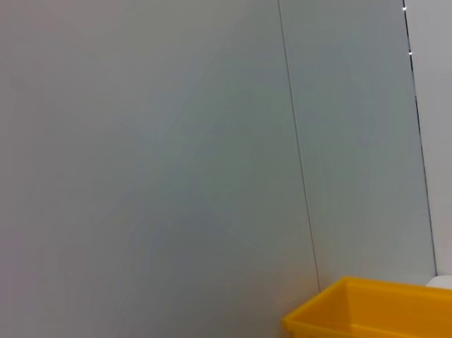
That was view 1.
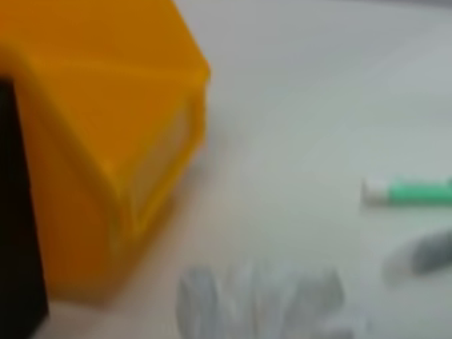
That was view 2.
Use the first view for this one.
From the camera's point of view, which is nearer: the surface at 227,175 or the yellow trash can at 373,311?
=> The surface at 227,175 sits closer.
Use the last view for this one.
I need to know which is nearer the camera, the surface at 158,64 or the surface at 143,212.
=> Pretty sure it's the surface at 143,212.
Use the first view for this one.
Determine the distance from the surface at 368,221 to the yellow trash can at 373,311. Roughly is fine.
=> approx 15 centimetres
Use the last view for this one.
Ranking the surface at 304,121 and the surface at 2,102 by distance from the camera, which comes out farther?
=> The surface at 304,121, I'd say.
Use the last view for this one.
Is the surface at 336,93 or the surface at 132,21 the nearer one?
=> The surface at 132,21 is nearer the lens.
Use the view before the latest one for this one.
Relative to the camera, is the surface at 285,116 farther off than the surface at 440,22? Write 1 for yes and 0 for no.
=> 0
